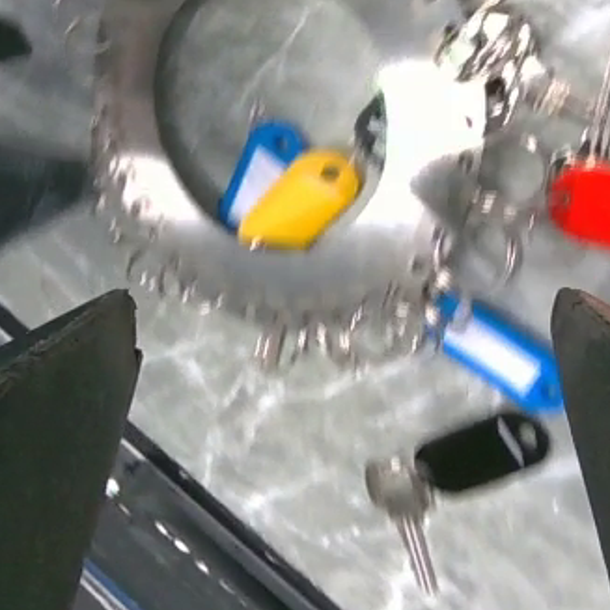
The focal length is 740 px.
Along the image's vertical axis, the yellow tag at <319, 183> is displaced from the silver key at <398, 489> in this direction: up.
Answer: to be horizontally centred in the photo, the silver key at <398, 489> moves left.
